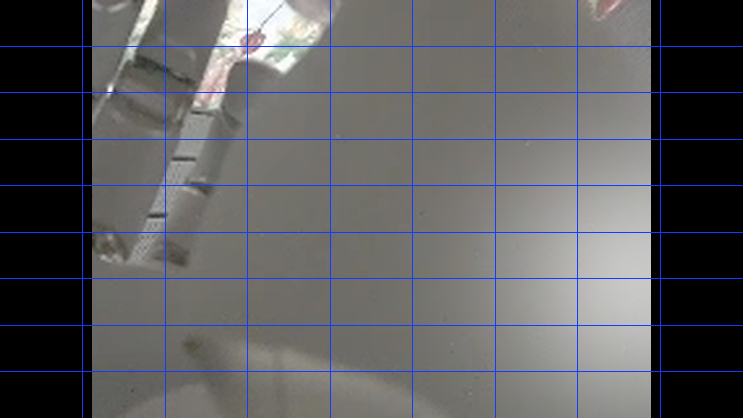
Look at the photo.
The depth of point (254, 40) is 70.2 cm.
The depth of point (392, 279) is 5.2 cm.
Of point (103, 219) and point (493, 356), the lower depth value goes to point (493, 356).
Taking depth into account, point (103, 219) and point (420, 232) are 6.9 cm apart.
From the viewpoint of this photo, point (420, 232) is 5.4 cm away.
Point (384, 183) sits 5.6 cm from the camera.
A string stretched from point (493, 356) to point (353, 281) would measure 1.2 cm.
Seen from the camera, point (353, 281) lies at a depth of 5.2 cm.
